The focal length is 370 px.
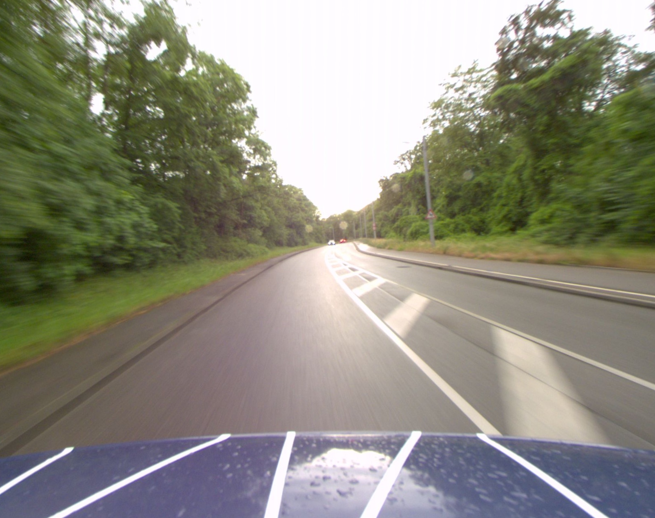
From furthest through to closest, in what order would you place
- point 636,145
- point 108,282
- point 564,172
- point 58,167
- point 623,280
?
point 564,172, point 636,145, point 108,282, point 623,280, point 58,167

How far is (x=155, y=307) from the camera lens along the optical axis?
8902mm

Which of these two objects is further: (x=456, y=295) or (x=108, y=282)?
(x=108, y=282)

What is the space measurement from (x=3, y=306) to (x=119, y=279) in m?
5.82

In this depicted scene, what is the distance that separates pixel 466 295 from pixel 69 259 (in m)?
10.6

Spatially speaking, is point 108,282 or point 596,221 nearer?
point 108,282

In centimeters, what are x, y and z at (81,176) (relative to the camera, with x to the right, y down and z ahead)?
(-689, -230, 961)

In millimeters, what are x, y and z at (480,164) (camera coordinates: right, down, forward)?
(13524, -8597, 34807)

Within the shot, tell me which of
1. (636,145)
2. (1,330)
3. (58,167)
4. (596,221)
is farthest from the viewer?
(596,221)

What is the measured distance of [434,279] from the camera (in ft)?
48.7

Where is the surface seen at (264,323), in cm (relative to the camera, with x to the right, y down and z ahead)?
(-136, 135, 772)

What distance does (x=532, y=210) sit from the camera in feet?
93.8

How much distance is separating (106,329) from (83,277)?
6.51m

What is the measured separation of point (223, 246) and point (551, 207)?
23521mm

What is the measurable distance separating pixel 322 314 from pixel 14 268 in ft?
24.0

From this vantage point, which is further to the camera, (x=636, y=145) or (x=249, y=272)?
(x=249, y=272)

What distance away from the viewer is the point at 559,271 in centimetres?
1376

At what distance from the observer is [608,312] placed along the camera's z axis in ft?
26.6

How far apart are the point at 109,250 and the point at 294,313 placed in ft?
22.6

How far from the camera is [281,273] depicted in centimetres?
1920

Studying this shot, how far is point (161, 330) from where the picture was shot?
685 cm

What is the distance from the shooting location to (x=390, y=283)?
13.7 m

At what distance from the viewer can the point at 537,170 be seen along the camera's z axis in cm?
2713
